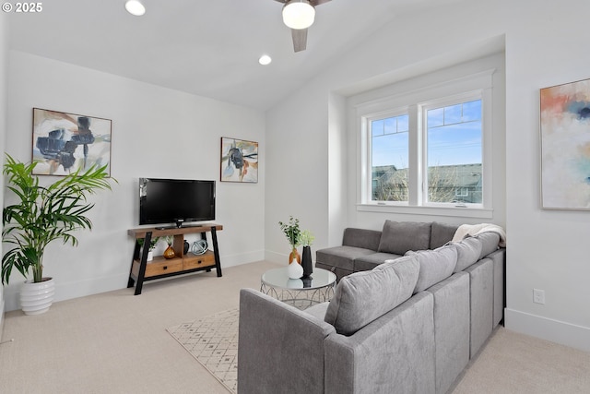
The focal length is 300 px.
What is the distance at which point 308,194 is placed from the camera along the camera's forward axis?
15.7ft

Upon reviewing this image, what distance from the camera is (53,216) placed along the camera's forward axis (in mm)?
3043

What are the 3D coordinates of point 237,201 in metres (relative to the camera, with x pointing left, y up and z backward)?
(1.00, -0.08, -5.15)

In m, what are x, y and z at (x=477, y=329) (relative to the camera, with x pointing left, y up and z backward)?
(-1.39, -1.01, -2.25)

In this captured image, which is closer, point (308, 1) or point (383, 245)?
point (308, 1)

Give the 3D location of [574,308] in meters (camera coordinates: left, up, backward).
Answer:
(-2.37, -0.94, -2.50)

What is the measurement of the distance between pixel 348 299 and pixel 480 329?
1.71 metres

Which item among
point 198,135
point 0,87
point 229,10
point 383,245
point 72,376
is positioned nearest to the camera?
point 72,376

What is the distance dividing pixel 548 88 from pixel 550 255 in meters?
1.46

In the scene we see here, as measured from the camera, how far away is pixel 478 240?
252cm

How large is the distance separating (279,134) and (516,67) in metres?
3.46

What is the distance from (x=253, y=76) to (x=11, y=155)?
3.05 meters

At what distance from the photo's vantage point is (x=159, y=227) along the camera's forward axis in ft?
13.4

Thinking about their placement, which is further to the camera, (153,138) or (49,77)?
(153,138)

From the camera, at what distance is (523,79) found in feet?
8.94

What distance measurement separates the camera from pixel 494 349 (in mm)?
2426

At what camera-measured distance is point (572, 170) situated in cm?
249

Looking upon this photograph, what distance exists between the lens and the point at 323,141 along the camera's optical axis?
4570 mm

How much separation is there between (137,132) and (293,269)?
291 centimetres

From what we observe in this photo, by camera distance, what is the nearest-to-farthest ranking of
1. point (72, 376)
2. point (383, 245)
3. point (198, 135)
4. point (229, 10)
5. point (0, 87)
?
point (72, 376) → point (0, 87) → point (229, 10) → point (383, 245) → point (198, 135)

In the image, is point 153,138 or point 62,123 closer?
point 62,123

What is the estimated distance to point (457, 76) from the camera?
357 centimetres

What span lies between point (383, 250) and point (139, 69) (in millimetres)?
3939
